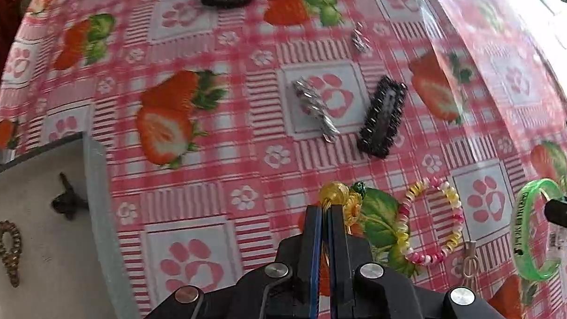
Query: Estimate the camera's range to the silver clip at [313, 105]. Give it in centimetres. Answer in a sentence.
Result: Looking through the camera, the silver clip at [313, 105] is about 23.2 centimetres away.
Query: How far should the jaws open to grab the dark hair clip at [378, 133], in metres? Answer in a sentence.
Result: In reality, the dark hair clip at [378, 133] is 0.029 metres wide.
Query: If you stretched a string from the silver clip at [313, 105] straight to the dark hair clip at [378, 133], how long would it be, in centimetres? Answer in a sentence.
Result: The 3D distance between the silver clip at [313, 105] and the dark hair clip at [378, 133] comes to 5.7 centimetres.
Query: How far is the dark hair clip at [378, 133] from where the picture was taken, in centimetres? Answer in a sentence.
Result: In this image, the depth of the dark hair clip at [378, 133] is roughly 23.3 centimetres.
